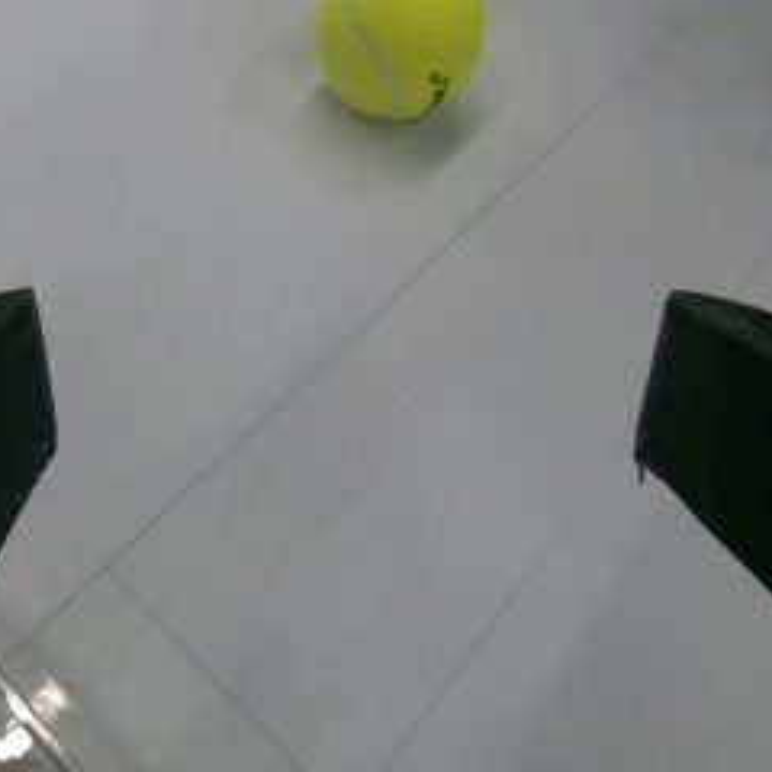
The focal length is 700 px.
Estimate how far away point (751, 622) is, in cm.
20.1
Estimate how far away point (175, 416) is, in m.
0.222
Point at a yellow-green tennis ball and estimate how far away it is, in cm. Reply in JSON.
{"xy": [400, 46], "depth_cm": 25.0}
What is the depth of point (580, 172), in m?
0.288
